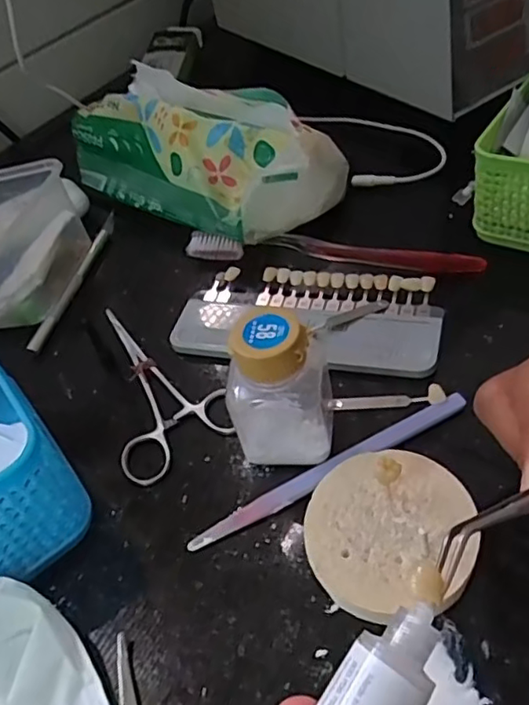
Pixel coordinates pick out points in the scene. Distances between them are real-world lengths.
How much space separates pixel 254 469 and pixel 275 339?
74 millimetres

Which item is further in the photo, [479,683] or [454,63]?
[454,63]

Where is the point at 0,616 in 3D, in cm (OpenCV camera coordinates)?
(-10.3, 10.4, 23.9)

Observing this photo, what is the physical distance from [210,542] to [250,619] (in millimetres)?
37

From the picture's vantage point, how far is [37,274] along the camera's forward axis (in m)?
0.37

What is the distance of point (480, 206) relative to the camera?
1.221ft

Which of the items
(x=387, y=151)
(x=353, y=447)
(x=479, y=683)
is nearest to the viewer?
(x=479, y=683)

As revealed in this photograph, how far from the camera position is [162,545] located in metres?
0.26

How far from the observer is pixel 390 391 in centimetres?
29.3

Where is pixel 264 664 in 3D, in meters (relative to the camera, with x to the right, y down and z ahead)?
(0.000, 0.116, 0.221)

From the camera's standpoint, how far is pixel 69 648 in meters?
0.23

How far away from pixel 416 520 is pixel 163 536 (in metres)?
0.11

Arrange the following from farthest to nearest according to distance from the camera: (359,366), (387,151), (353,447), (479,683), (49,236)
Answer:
(387,151) > (49,236) > (359,366) > (353,447) > (479,683)

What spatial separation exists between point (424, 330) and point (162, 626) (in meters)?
0.19

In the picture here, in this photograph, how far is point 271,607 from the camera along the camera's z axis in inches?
9.22

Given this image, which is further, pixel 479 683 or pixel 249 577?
pixel 249 577

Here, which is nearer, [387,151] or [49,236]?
[49,236]

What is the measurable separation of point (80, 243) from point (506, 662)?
358mm

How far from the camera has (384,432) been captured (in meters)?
0.28

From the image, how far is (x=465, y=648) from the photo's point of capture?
0.690 feet

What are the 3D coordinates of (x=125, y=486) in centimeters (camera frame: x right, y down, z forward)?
(-6.5, 6.3, 28.4)

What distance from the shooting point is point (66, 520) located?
0.26 m

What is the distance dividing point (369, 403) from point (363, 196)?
216 millimetres
